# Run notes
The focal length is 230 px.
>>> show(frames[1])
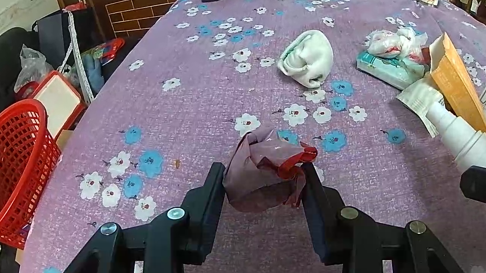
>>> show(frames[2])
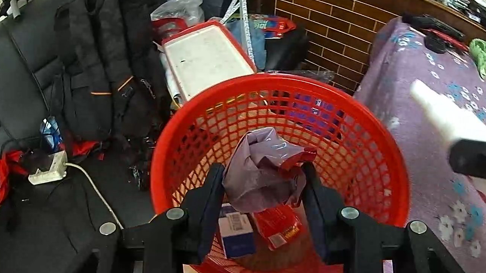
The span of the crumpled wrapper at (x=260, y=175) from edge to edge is 4 cm.
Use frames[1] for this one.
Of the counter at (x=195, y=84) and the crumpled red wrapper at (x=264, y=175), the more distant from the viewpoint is the counter.
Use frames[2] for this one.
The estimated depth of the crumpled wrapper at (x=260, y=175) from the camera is 9 cm.
